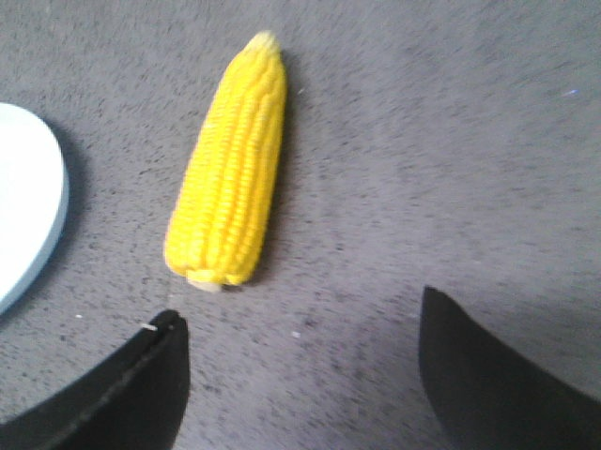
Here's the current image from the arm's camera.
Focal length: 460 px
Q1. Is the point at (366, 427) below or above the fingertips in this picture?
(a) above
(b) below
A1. (b) below

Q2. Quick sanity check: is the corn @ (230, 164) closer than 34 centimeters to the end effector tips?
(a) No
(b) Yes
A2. (b) Yes

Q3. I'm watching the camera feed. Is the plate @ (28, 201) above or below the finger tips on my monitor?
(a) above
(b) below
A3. (a) above

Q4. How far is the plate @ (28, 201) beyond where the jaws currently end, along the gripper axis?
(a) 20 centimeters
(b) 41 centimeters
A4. (a) 20 centimeters

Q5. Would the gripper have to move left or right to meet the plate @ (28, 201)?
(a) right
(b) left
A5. (b) left

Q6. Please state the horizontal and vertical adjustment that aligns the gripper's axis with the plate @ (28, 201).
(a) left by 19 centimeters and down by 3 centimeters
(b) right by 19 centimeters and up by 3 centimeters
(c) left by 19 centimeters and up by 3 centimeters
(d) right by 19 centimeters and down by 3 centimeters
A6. (a) left by 19 centimeters and down by 3 centimeters

